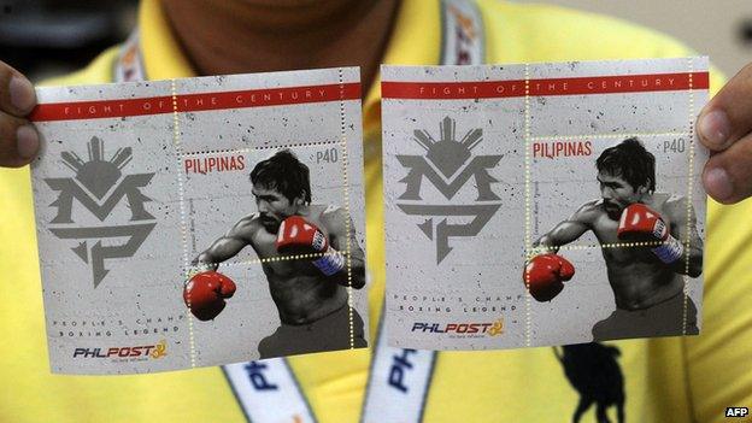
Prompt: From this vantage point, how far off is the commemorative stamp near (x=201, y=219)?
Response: 21.4 in.

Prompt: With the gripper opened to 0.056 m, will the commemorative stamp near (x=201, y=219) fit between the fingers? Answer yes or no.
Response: No.

